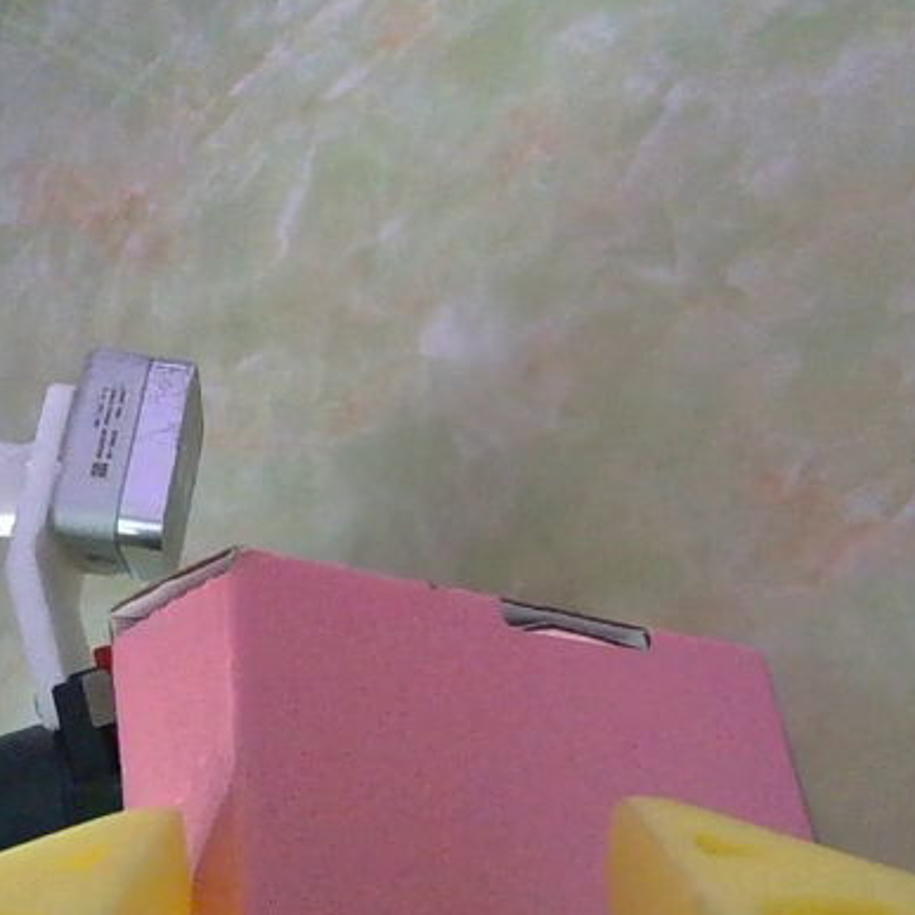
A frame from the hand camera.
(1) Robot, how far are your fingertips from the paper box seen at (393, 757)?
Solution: Distance is 0.013 meters.
